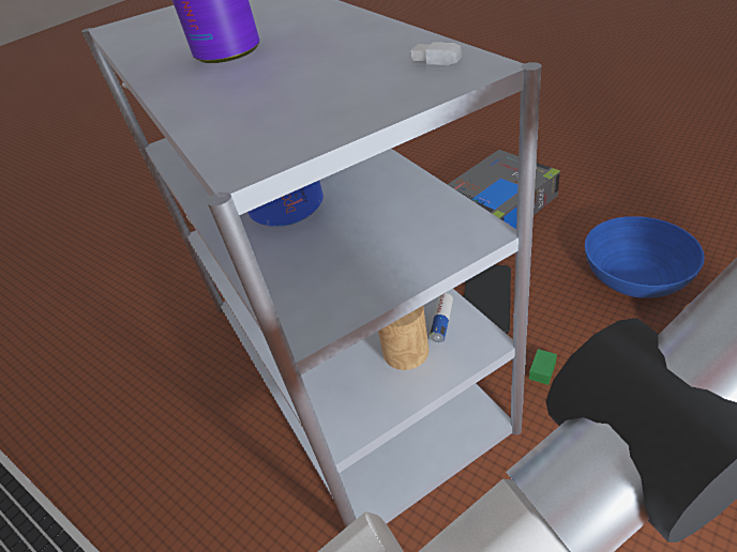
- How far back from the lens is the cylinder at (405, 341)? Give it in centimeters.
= 57.7
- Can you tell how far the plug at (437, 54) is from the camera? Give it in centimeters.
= 41.5
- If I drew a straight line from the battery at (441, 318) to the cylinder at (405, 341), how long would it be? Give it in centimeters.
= 7.7
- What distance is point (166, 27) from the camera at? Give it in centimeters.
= 62.3
